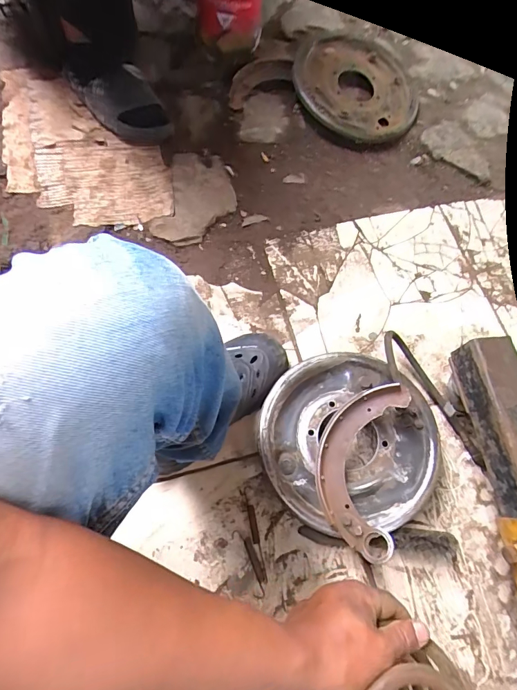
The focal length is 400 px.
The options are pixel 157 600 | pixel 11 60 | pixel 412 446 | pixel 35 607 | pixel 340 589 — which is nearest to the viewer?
pixel 35 607

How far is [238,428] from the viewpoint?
641 millimetres

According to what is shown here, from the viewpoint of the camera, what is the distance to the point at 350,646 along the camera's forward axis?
291mm

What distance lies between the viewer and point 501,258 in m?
0.790

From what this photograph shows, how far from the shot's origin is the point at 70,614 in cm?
20.0

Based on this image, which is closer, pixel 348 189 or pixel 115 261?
pixel 115 261

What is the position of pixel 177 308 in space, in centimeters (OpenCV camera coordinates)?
(-4.4, -2.0, 21.5)

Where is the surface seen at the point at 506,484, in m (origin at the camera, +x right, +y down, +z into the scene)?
(0.320, 0.179, 0.509)

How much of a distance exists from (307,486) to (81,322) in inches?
19.47

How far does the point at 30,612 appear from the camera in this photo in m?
0.190

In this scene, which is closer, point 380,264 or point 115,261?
point 115,261

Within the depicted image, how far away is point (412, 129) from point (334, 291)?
0.434m

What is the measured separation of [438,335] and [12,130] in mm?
885

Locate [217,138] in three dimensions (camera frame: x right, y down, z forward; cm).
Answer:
(-8.4, -42.1, 81.2)

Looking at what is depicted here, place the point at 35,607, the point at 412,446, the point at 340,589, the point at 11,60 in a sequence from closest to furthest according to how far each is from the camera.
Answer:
the point at 35,607, the point at 340,589, the point at 412,446, the point at 11,60

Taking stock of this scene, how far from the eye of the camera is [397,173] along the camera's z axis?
2.738 ft

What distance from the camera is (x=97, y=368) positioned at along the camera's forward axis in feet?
0.603

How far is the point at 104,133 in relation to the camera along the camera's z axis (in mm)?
762

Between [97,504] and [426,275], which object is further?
[426,275]

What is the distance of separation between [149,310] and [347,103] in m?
0.844

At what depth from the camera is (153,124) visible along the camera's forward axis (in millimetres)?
768

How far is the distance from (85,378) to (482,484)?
0.663m

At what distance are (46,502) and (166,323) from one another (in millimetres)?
121
